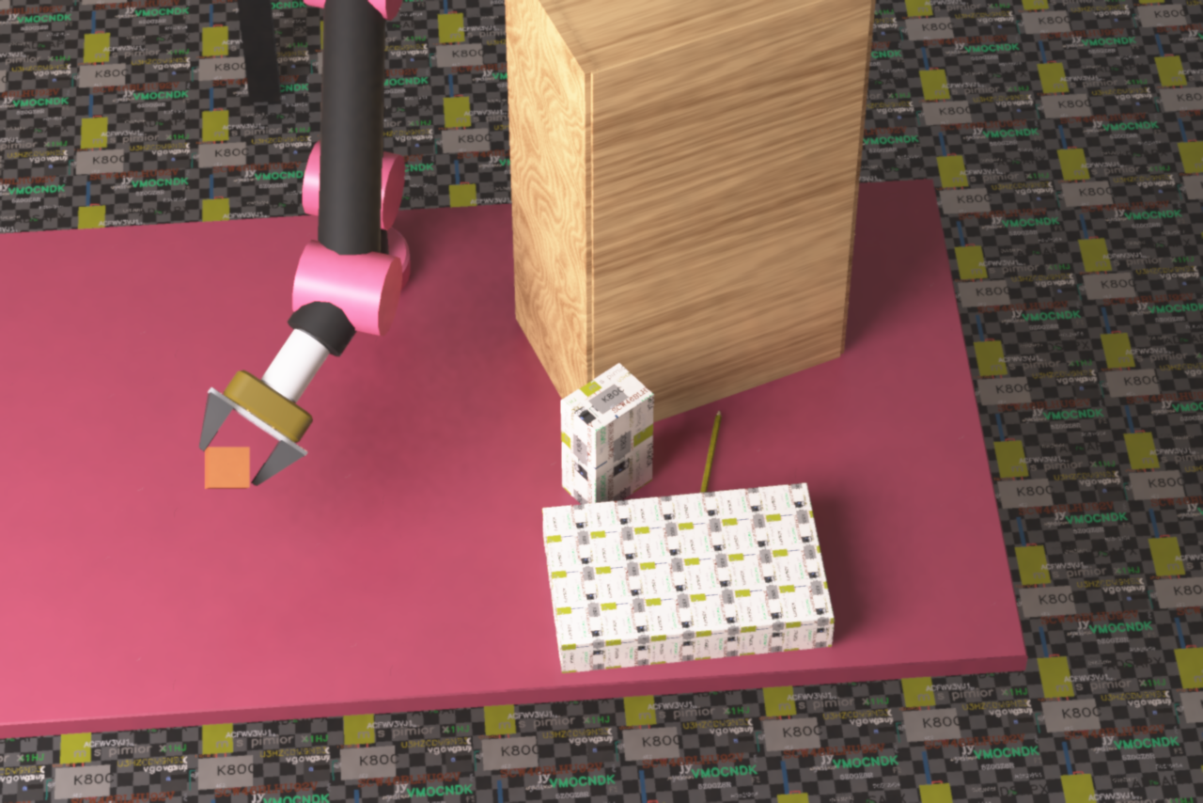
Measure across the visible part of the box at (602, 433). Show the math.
Real size ≈ 10.5 cm
Edge pixels: (562, 433), (652, 433)
Size in the image = 652 − 562 = 90 px
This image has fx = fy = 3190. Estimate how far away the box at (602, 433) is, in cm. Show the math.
Depth = focal length × real size ÷ size in the image = 3190 × 10.5 ÷ 90 = 372.2 cm
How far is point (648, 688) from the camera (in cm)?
357.1
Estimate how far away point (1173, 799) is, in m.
4.465
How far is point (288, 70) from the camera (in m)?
5.379
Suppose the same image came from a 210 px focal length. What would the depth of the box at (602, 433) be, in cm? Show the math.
Depth = focal length × real size ÷ size in the image = 210 × 10.5 ÷ 90 = 24.5 cm
